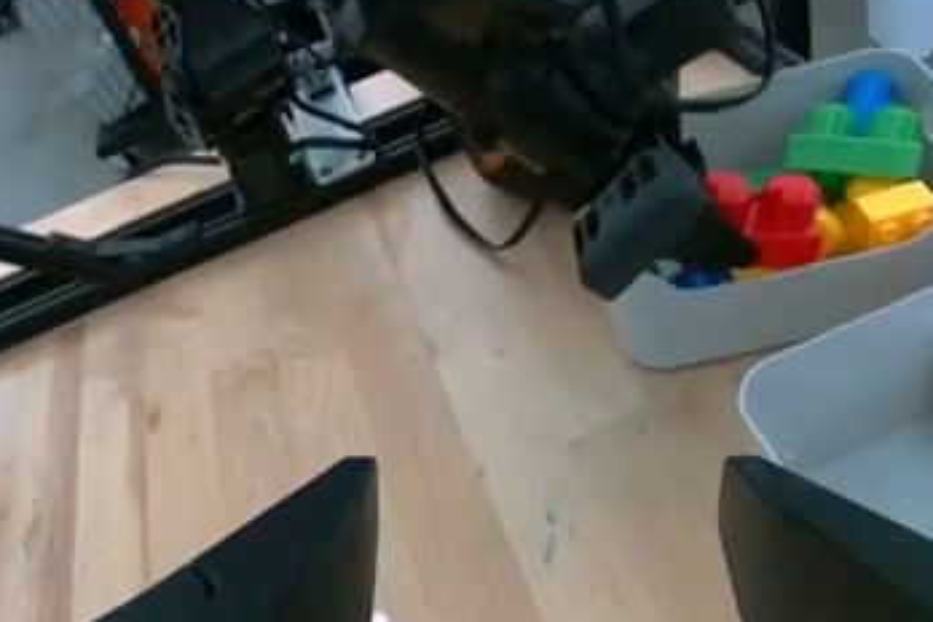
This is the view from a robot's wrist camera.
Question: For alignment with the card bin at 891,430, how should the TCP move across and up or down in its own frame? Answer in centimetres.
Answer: Move 18.3 centimetres to the right and 11.8 centimetres down.

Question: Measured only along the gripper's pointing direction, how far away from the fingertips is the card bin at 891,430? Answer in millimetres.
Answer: Roughly 259 millimetres.

